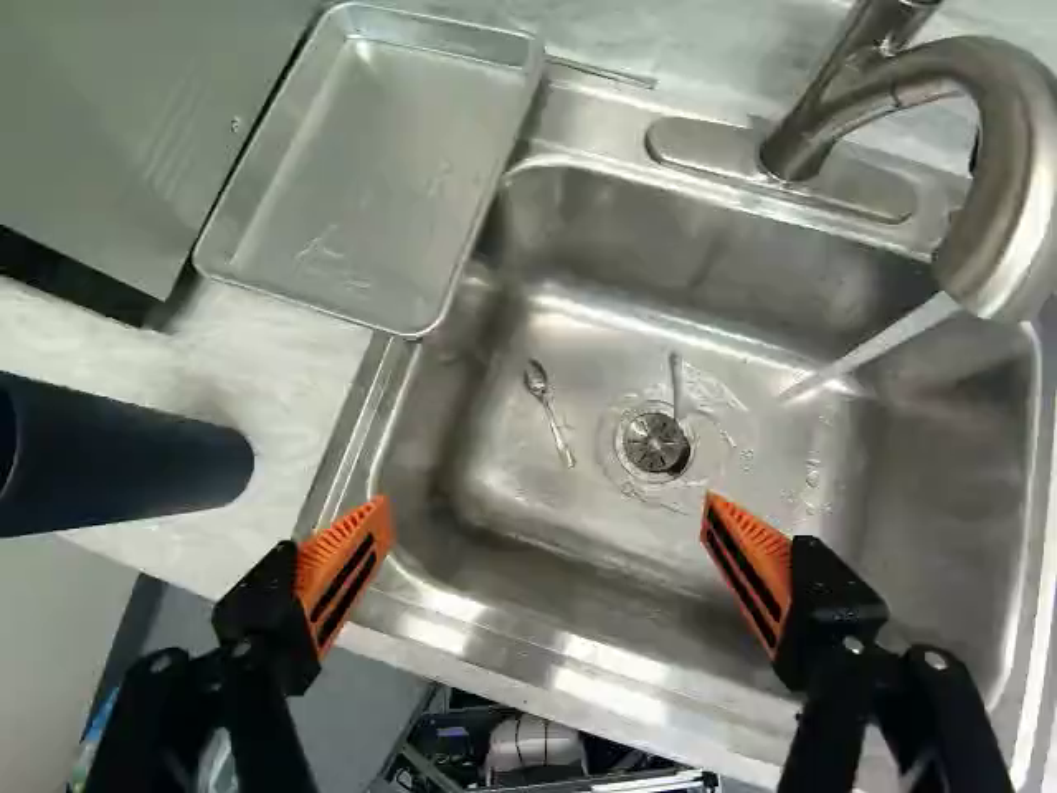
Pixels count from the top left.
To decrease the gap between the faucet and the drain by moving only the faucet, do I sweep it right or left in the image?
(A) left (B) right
(A) left
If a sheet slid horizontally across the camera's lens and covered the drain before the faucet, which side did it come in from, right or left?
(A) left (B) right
(A) left
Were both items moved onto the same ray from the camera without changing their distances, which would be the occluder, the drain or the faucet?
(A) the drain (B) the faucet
(B) the faucet
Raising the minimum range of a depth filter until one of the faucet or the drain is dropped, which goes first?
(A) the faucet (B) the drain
(A) the faucet
